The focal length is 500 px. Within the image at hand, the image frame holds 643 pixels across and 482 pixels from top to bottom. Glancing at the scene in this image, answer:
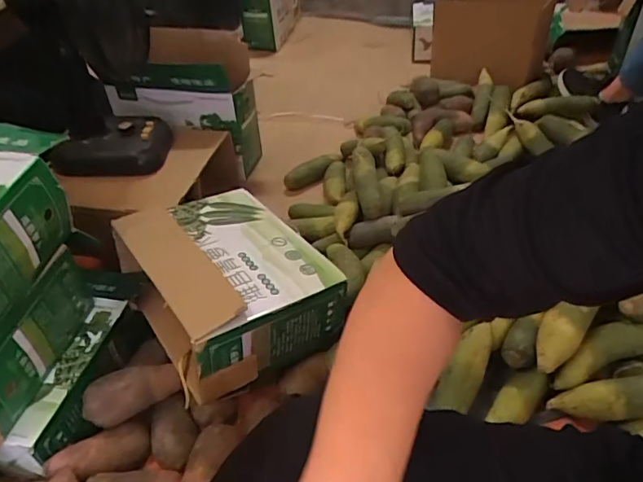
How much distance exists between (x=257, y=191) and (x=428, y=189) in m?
0.543

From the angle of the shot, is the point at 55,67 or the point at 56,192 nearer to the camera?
the point at 56,192

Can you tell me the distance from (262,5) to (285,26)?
8.54 inches

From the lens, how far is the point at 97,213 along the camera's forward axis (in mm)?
1049

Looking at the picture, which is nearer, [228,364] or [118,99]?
[228,364]

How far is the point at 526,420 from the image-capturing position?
0.814 metres

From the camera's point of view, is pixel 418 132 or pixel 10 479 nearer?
pixel 10 479

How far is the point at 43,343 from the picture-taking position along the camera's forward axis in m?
0.756

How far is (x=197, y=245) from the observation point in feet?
2.865

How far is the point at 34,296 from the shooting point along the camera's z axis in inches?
28.39

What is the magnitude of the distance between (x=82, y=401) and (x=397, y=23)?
7.168 ft

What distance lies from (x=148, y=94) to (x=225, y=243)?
0.636 metres

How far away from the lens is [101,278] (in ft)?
3.074

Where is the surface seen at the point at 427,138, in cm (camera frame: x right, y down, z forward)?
(29.4, -28.6, 139.6)

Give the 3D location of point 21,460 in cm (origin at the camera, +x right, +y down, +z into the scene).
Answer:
(-43.2, 31.6, 72.4)

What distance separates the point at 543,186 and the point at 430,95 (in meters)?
1.443

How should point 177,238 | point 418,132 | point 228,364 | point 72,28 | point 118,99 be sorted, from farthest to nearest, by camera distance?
point 418,132 > point 118,99 > point 72,28 > point 177,238 > point 228,364

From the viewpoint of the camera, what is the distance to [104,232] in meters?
1.072

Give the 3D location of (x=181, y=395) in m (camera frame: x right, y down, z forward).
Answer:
(-0.230, 0.253, 0.826)

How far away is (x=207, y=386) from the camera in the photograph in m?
0.729

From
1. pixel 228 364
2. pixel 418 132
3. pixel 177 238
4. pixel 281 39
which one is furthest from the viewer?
pixel 281 39

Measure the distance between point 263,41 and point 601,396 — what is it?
2.122 meters

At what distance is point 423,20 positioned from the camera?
75.18 inches
